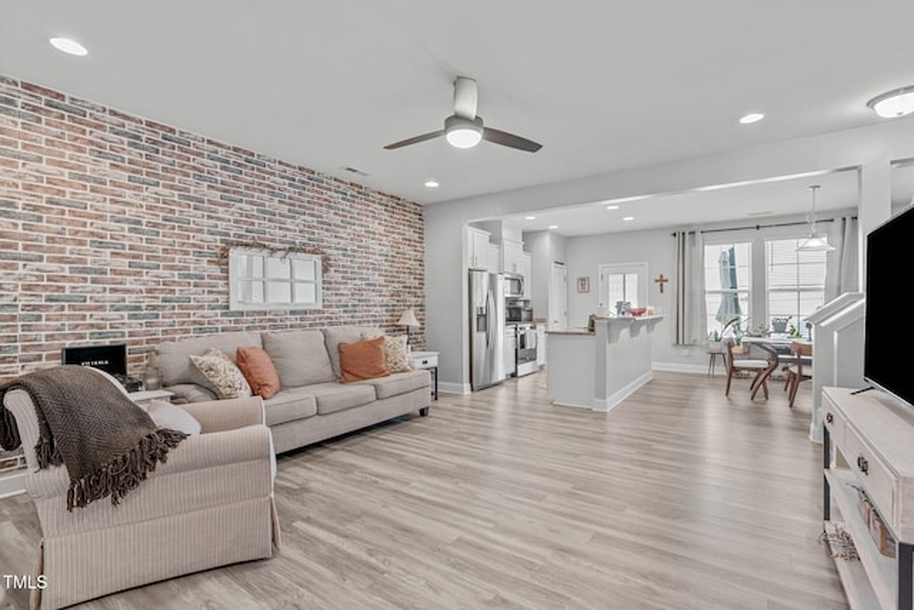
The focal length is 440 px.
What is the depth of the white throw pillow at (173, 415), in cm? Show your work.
Edges: (145, 410), (201, 426)
Physical size ≈ 28.8 cm
Size in pixels = √((201 − 145)² + (426 − 410)²) = 58 px
Depth = focal length × physical size / size in pixels = 440 × 28.8 / 58 = 218.5 cm
